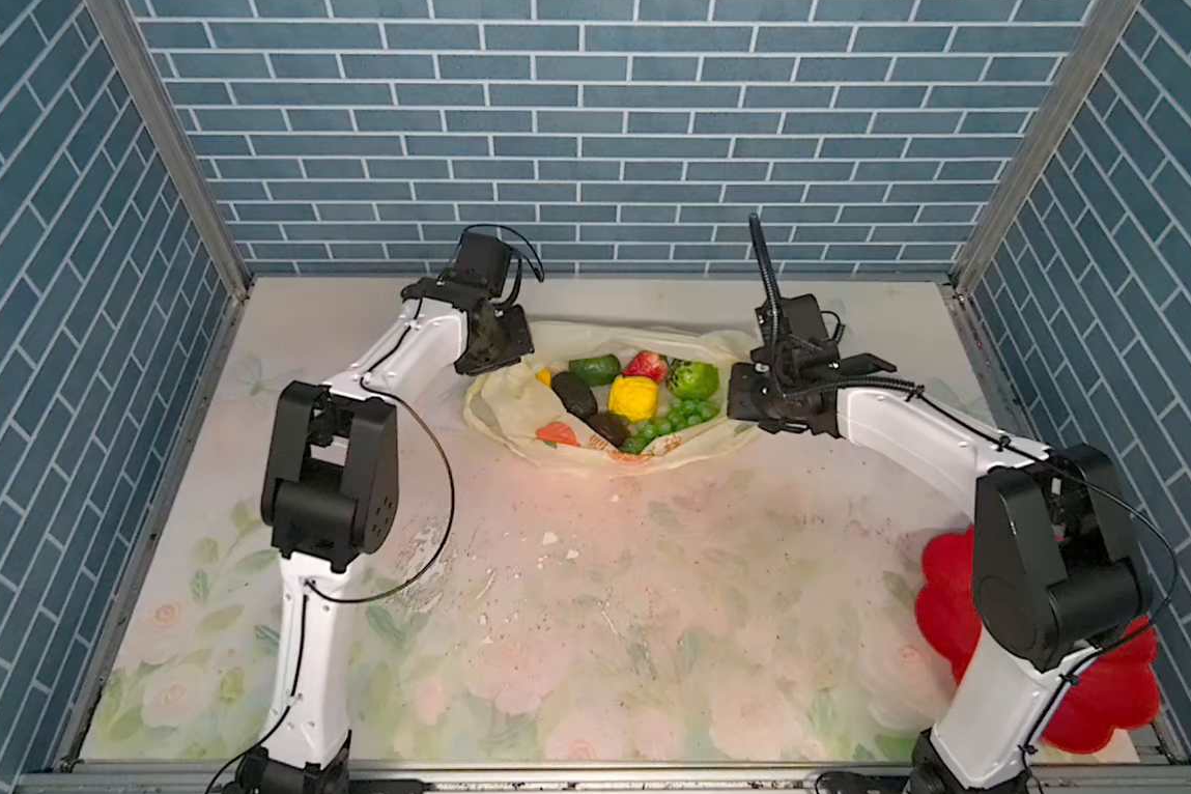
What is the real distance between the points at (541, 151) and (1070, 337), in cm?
75.7
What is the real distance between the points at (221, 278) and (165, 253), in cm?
17.2
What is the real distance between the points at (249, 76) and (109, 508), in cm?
57.1
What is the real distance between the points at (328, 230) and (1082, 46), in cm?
107.0
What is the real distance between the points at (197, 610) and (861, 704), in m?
0.76
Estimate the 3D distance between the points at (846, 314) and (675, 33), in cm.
51.4
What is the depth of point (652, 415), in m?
1.04
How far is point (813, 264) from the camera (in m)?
1.27
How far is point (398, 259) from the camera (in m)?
1.25
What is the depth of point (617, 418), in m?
1.03
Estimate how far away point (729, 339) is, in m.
0.98
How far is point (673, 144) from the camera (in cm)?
107.1
